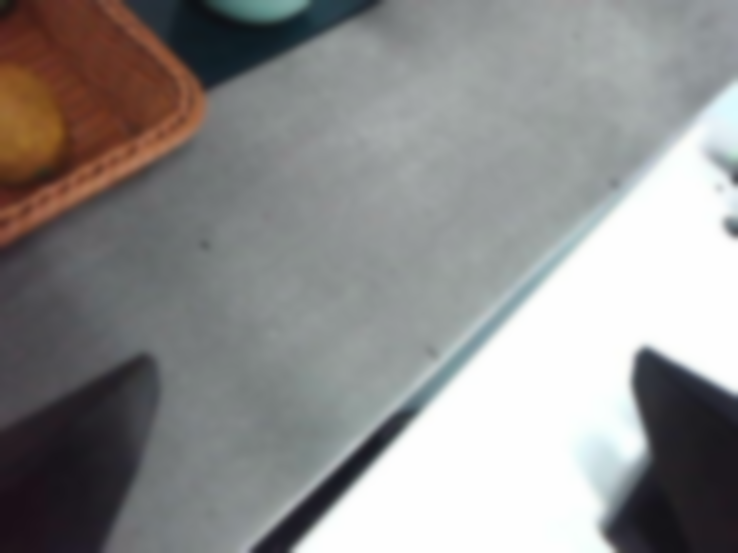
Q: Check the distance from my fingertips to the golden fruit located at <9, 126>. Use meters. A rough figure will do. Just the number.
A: 0.32
